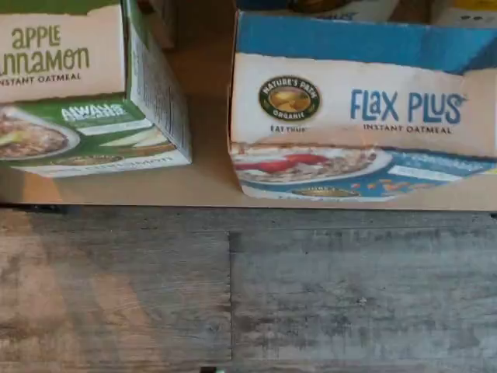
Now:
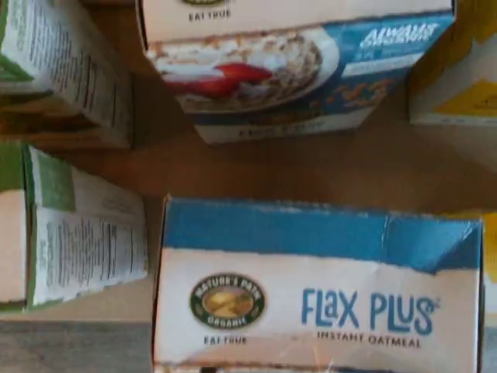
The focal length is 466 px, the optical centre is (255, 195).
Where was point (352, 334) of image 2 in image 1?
[392, 125]
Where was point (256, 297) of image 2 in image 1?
[313, 96]
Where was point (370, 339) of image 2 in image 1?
[408, 129]
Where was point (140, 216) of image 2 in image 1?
[185, 108]
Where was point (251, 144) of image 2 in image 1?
hidden
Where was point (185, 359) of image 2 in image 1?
[257, 141]
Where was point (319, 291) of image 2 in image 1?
[365, 92]
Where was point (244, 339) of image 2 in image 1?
[303, 129]
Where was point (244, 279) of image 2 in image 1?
[302, 81]
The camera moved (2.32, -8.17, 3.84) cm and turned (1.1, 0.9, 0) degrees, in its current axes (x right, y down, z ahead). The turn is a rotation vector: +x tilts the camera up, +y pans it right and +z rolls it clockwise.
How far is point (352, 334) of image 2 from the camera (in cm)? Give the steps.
Match in image 1: (392, 125)
Lens distortion: small
Without the rotation = (392, 125) rotated by (-1.1, -0.9, 0) degrees = (384, 134)
Disparity in y = 134 − 334 = -200 px
Pixels from centre = 134 − 195 = -61 px
Depth = (focal length × move down − pixels from centre × move ahead) ÷ disparity = (466 × (-8.17) − (-61) × 3.84) ÷ (-200) = (-3807.22 − (-234.24)) ÷ (-200) = -3572.98 ÷ (-200) = 17.9 cm
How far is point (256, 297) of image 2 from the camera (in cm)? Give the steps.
Match in image 1: (313, 96)
Lens distortion: small
Without the rotation = (313, 96) rotated by (-1.1, -0.9, 0) degrees = (305, 105)
Disparity in y = 105 − 297 = -192 px
Pixels from centre = 105 − 195 = -90 px
Depth = (focal length × move down − pixels from centre × move ahead) ÷ disparity = (466 × (-8.17) − (-90) × 3.84) ÷ (-192) = (-3807.22 − (-345.6)) ÷ (-192) = -3461.62 ÷ (-192) = 18.0 cm
